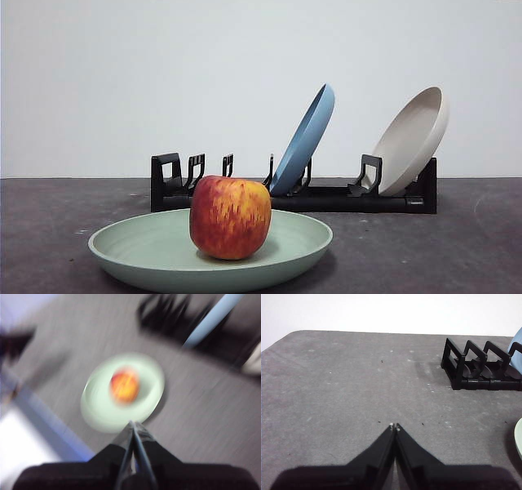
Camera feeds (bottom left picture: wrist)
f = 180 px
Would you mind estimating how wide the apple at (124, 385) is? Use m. 0.066 m, roughly.
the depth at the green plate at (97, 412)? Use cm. 45.2 cm from the camera.
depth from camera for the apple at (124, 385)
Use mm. It's about 401 mm away.
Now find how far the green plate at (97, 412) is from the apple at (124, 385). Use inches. About 4.2 in.
